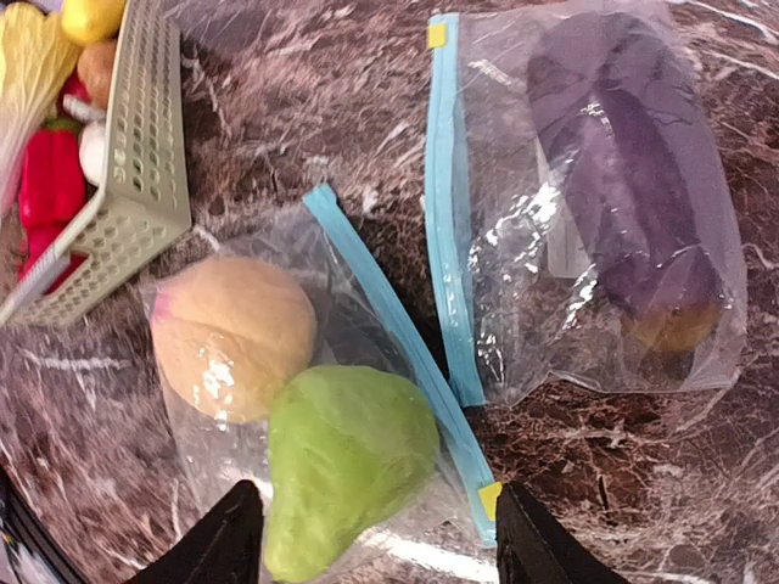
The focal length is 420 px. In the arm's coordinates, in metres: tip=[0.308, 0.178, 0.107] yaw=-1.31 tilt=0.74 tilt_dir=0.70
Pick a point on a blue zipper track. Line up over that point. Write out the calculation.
Blue zipper track: at (466, 453)
Where the gripper would land: (435, 462)
Error right in the picture ≈ 0.009 m
Error up in the picture ≈ 0.001 m
Picture right, in the arm's axes = (cos(yaw), sin(yaw)) = (cos(-1.31), sin(-1.31)) = (0.258, -0.966)
Picture up, in the arm's axes = (-sin(yaw), cos(yaw)) = (0.966, 0.258)
Move = error right * picture right + error up * picture up = 0.009 * (0.258, -0.966) + 0.001 * (0.966, 0.258) = (0.003, -0.008) m
Goal = tip + move = (0.308, 0.178) + (0.003, -0.008) = (0.311, 0.170) m
Distance to move = sqrt(0.003^2 + (-0.008)^2) = 0.009 m
Lined up before moving (within 0.02 m)? 0.009 < 0.02, so yes
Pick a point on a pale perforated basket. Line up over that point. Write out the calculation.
Pale perforated basket: at (136, 213)
Where the gripper would land: (435, 462)
Error right in the picture ≈ -0.177 m
Error up in the picture ≈ 0.125 m
Picture right, in the arm's axes = (cos(yaw), sin(yaw)) = (cos(-1.31), sin(-1.31)) = (0.258, -0.966)
Picture up, in the arm's axes = (-sin(yaw), cos(yaw)) = (0.966, 0.258)
Move = error right * picture right + error up * picture up = -0.177 * (0.258, -0.966) + 0.125 * (0.966, 0.258) = (0.075, 0.203) m
Goal = tip + move = (0.308, 0.178) + (0.075, 0.203) = (0.383, 0.381) m
Distance to move = sqrt(0.075^2 + 0.203^2) = 0.216 m
Lined up before moving (within 0.02 m)? 0.216 >= 0.02, so no
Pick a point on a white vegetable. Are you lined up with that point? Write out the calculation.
White vegetable: at (93, 136)
Where the gripper would land: (435, 462)
Error right in the picture ≈ -0.267 m
Error up in the picture ≈ 0.212 m
Picture right, in the arm's axes = (cos(yaw), sin(yaw)) = (cos(-1.31), sin(-1.31)) = (0.258, -0.966)
Picture up, in the arm's axes = (-sin(yaw), cos(yaw)) = (0.966, 0.258)
Move = error right * picture right + error up * picture up = -0.267 * (0.258, -0.966) + 0.212 * (0.966, 0.258) = (0.136, 0.313) m
Goal = tip + move = (0.308, 0.178) + (0.136, 0.313) = (0.444, 0.491) m
Distance to move = sqrt(0.136^2 + 0.313^2) = 0.341 m
Lined up (within 0.02 m)? 0.341 >= 0.02, so no
